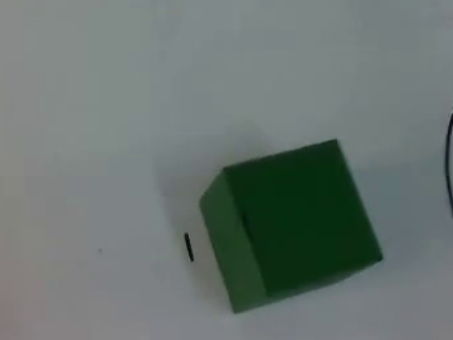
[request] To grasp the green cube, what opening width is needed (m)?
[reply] 0.064 metres
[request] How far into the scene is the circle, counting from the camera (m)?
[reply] 0.378 metres
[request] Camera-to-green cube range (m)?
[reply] 0.292 metres
